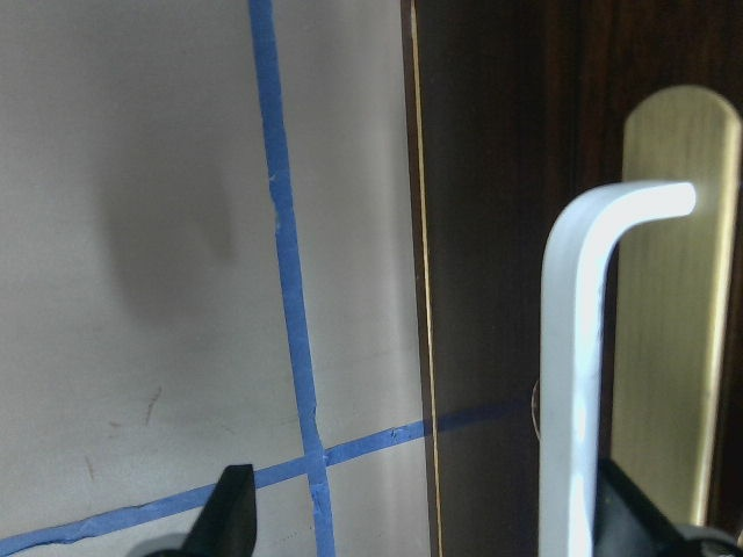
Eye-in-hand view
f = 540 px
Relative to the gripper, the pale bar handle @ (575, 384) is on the right.
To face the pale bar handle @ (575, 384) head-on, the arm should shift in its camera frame up.
